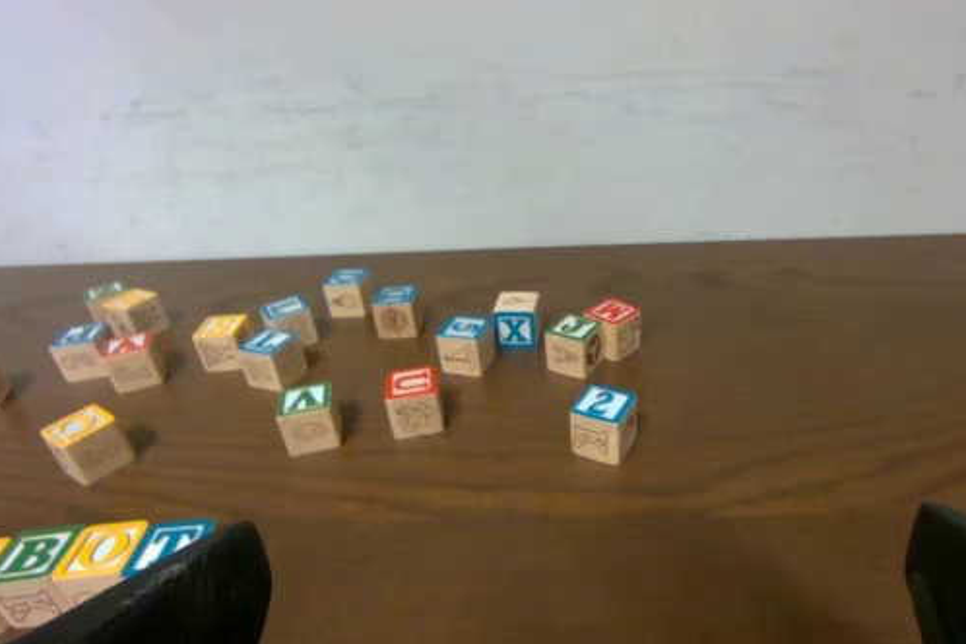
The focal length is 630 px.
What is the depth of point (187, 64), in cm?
54.4
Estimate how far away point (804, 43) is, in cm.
52.6
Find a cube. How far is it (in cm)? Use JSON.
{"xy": [604, 410], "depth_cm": 34.5}
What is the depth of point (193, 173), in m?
0.593
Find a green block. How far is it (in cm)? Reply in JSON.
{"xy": [30, 557], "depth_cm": 27.6}
